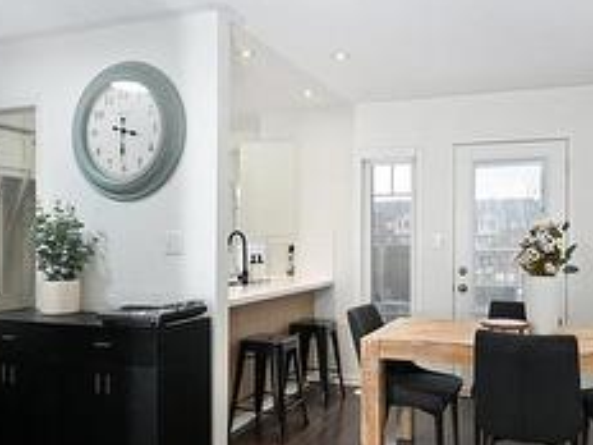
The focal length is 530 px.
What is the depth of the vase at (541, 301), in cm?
278.7
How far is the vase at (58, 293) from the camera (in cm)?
289.5
